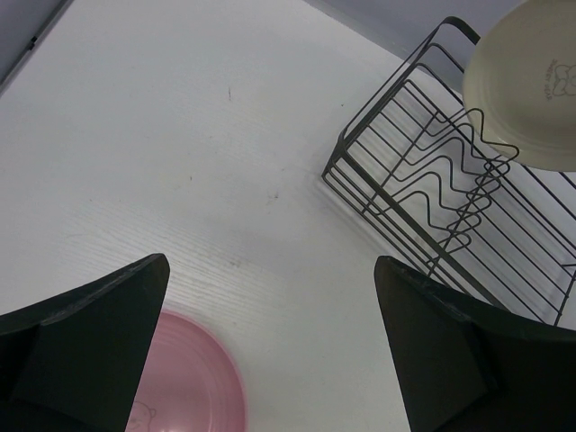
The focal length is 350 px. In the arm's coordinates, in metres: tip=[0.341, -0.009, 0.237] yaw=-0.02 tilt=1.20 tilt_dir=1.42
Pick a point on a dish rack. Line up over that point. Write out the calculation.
Dish rack: pixel (432, 198)
Where the gripper would land: (206, 299)
Gap right in the image ≈ 0.274 m
Gap up in the image ≈ 0.136 m
Image right, in the arm's axes = (cos(yaw), sin(yaw)) = (cos(-0.02), sin(-0.02)) = (1.000, -0.020)
Image up, in the arm's axes = (-sin(yaw), cos(yaw)) = (0.020, 1.000)
Move = gap right × image right + gap up × image up = 0.274 × (1.000, -0.020) + 0.136 × (0.020, 1.000) = (0.277, 0.131) m
New position = tip + move = (0.341, -0.009) + (0.277, 0.131) = (0.618, 0.122) m
Length of the move = √(0.277² + 0.131²) = 0.306 m
Lined up before the move (within 0.02 m)? 0.306 ≥ 0.02, so no
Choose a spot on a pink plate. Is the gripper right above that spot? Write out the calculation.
Pink plate: pixel (193, 387)
Where the gripper would land: (206, 299)
Gap right in the image ≈ -0.006 m
Gap up in the image ≈ -0.079 m
Image right, in the arm's axes = (cos(yaw), sin(yaw)) = (cos(-0.02), sin(-0.02)) = (1.000, -0.020)
Image up, in the arm's axes = (-sin(yaw), cos(yaw)) = (0.020, 1.000)
Move = gap right × image right + gap up × image up = -0.006 × (1.000, -0.020) + (-0.079) × (0.020, 1.000) = (-0.008, -0.079) m
New position = tip + move = (0.341, -0.009) + (-0.008, -0.079) = (0.333, -0.088) m
Length of the move = √((-0.008)² + (-0.079)²) = 0.079 m
Lined up (within 0.02 m)? 0.079 ≥ 0.02, so no
